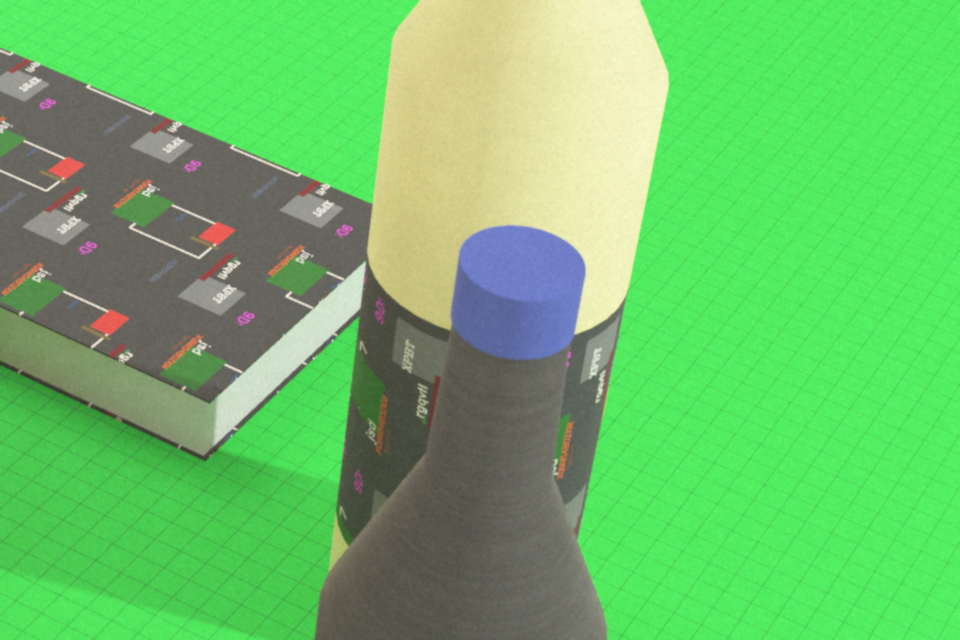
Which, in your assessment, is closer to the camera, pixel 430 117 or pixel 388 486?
pixel 430 117

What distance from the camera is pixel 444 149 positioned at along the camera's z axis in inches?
30.27

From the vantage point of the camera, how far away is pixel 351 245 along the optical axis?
1.05m

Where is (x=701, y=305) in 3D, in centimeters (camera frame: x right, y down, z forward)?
(9.7, -0.6, 109.8)

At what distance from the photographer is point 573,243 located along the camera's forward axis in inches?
30.91

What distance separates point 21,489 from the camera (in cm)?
94.9

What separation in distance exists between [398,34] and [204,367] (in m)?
0.23

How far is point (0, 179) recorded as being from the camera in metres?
1.06

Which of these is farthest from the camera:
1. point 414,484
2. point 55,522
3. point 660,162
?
point 660,162

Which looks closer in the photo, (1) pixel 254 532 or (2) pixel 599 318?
(2) pixel 599 318

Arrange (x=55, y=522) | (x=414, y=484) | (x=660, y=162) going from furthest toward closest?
(x=660, y=162), (x=55, y=522), (x=414, y=484)

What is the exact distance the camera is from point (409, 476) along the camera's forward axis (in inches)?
24.84

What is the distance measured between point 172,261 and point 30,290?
0.199 ft

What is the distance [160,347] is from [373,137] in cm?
22.7

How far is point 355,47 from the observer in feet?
4.05

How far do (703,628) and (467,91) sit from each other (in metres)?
0.27

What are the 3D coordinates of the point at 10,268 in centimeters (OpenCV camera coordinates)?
(-18.8, -2.1, 100.8)

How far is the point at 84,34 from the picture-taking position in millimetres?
1212

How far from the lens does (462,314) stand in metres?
0.59

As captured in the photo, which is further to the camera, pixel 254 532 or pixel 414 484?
pixel 254 532

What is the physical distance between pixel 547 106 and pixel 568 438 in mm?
135

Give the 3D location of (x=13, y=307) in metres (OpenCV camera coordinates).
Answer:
(-0.183, -0.005, 0.988)

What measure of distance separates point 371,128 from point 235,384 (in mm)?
235
